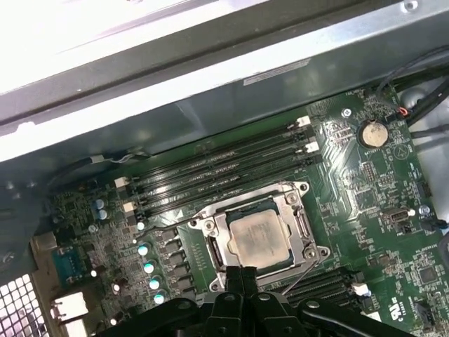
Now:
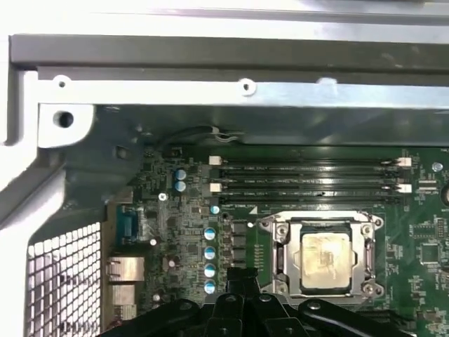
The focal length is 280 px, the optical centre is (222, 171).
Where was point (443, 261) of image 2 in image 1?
[381, 203]
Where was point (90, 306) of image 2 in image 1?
out of view
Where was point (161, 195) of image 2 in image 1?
[90, 227]
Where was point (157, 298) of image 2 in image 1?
[114, 322]
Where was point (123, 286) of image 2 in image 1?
[72, 323]
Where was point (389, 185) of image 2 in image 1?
[302, 147]
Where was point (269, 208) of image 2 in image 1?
[193, 207]
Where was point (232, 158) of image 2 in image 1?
[143, 172]
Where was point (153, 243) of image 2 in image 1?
[94, 274]
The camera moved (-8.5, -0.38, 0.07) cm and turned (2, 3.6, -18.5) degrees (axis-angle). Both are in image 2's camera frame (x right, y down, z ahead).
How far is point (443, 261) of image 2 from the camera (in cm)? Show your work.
Match in image 1: (381, 203)
Lens distortion: small
Without the rotation = (381, 203) rotated by (-2, -3.6, 18.5) degrees = (341, 257)
Parallax in x = 341 - 443 = -102 px
Pixels from centre = 341 - 222 = 119 px
Depth = (focal length × move right - pixels from centre × move ahead) / parallax = (280 × (-8.5) - 119 × 0.07) / (-102) = (-2380 - 8.33) / (-102) = -2388.33 / (-102) = 23.4 cm
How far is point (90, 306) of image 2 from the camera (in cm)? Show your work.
Match in image 1: out of view, so can't triangulate
Depth ≈ 16.9 cm
